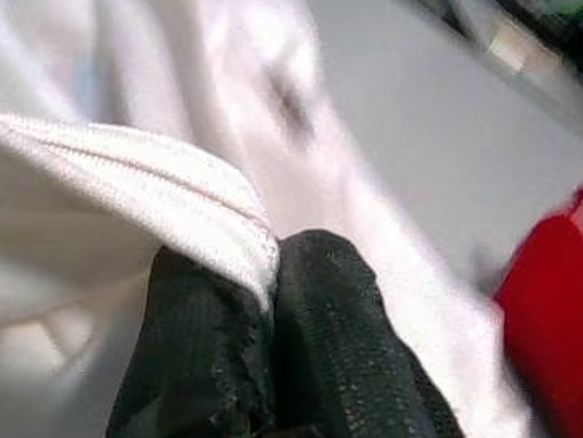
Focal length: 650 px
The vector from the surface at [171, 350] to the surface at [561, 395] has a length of 21cm.
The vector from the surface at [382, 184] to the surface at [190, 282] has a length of 23cm.
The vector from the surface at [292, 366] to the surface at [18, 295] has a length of 6cm.
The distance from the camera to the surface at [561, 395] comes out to 24cm.
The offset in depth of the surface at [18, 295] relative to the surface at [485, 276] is -19cm.
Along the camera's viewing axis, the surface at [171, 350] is 6cm out.
